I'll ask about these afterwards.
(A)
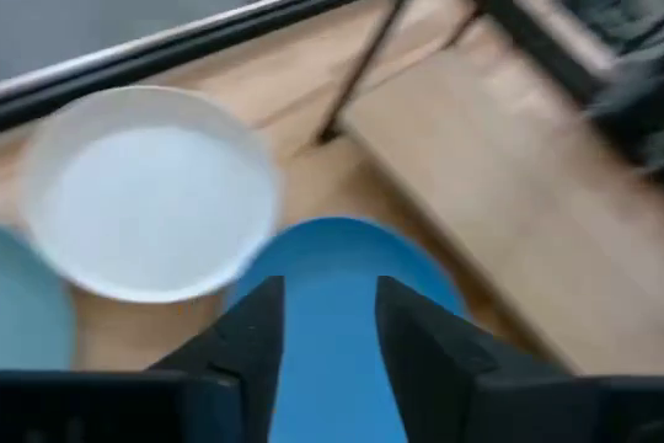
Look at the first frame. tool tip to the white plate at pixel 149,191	0.252 meters
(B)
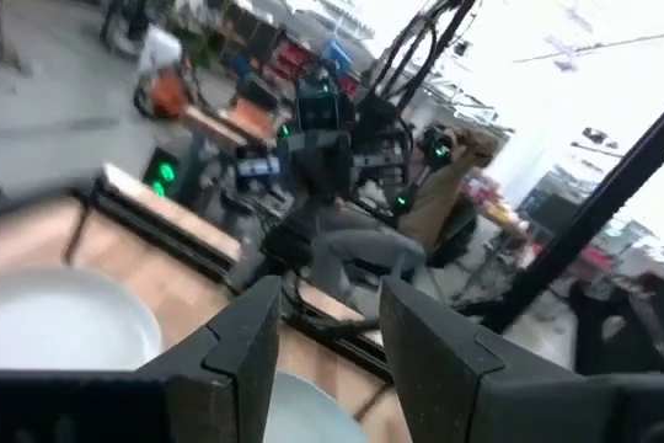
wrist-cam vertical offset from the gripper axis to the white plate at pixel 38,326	Down by 0.162 meters
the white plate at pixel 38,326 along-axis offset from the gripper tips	0.219 meters
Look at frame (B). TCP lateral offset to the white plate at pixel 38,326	Left by 0.257 meters
